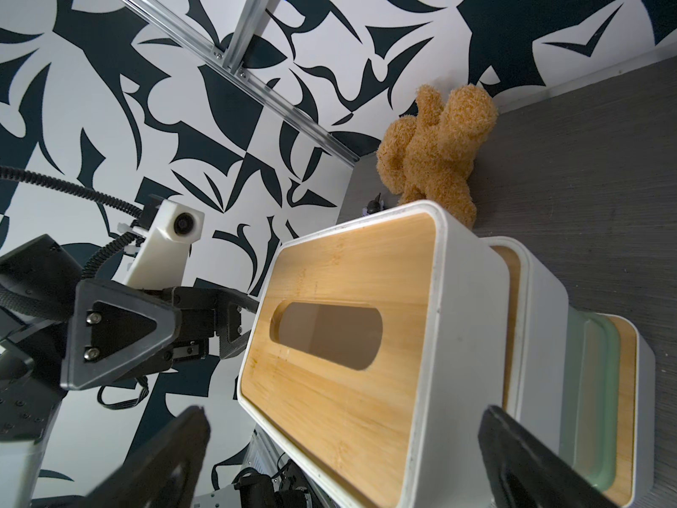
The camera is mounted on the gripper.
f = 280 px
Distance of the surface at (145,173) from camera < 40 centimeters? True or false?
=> false
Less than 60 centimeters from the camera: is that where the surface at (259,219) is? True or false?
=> false
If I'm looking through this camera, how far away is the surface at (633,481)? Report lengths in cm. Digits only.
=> 18.9
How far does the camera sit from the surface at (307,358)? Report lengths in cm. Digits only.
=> 16.9
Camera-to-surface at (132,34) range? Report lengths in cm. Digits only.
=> 61.7
